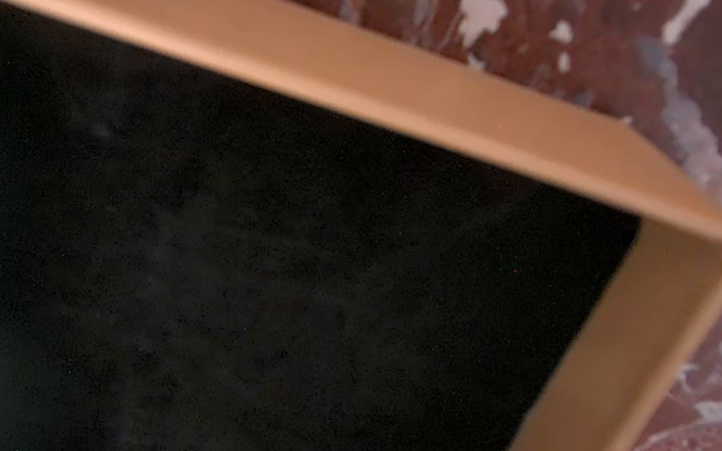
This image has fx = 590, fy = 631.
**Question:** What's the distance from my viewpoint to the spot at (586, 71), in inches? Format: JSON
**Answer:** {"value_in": 3.2}

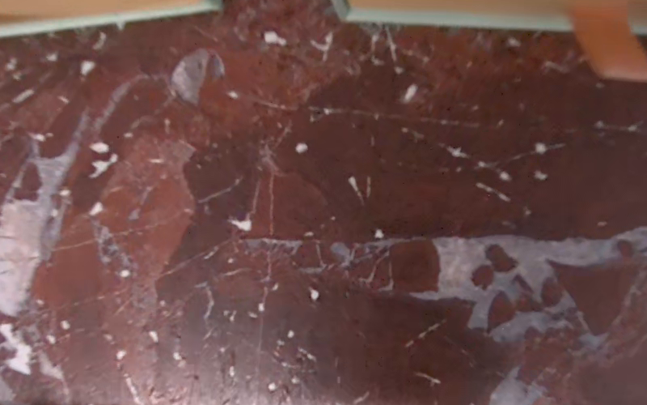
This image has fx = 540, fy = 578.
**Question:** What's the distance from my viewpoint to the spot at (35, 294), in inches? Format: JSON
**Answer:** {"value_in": 5.3}

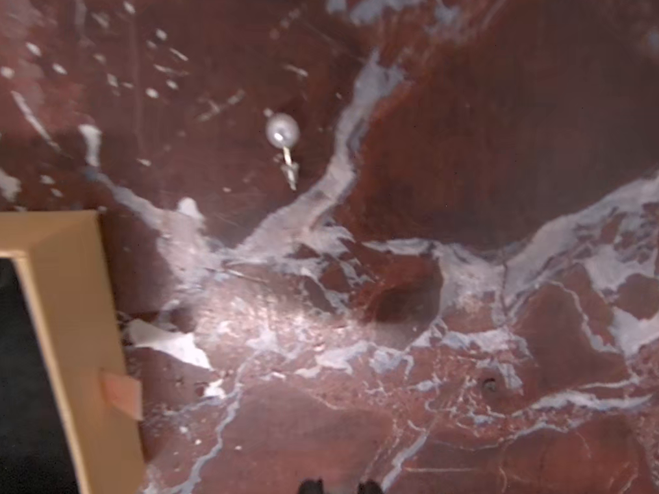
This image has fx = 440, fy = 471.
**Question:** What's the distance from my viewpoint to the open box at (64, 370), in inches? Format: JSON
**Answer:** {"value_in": 4.3}

